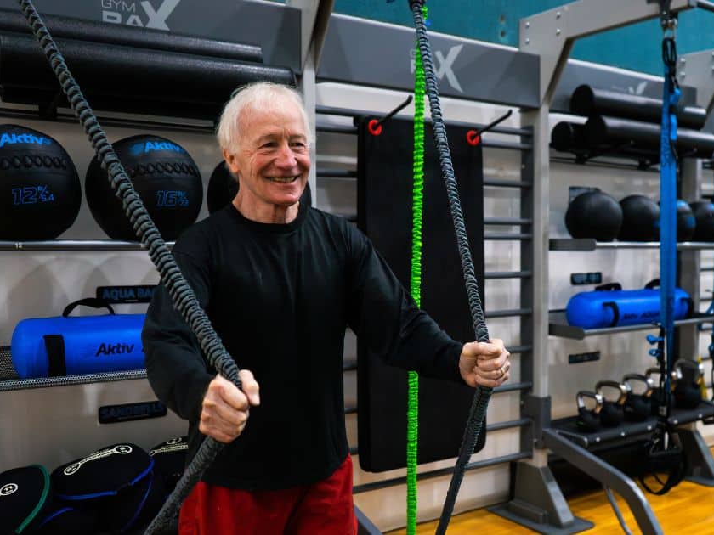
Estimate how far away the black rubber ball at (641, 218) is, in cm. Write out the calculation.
Opposite edges: (638, 194), (638, 242)
Actual size ≈ 24.1 cm
Size in the image = 242 − 194 = 48 px
Focal length ≈ 730 px
Depth = focal length × actual size / size in the image = 730 × 24.1 / 48 = 366.5 cm
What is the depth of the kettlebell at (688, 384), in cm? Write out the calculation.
Opposite edges: (687, 360), (689, 409)
Actual size ≈ 25.6 cm
Size in the image = √((689 − 687)² + (409 − 360)²) = 49 px
Depth = focal length × actual size / size in the image = 730 × 25.6 / 49 = 381.4 cm
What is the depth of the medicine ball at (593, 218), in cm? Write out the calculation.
Opposite edges: (564, 215), (622, 215)
Actual size ≈ 28.4 cm
Size in the image = 622 − 564 = 58 px
Depth = focal length × actual size / size in the image = 730 × 28.4 / 58 = 357.4 cm
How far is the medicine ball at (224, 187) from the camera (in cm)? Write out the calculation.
Opposite edges: (222, 160), (222, 209)
Actual size ≈ 16.4 cm
Size in the image = 209 − 160 = 49 px
Depth = focal length × actual size / size in the image = 730 × 16.4 / 49 = 244.3 cm
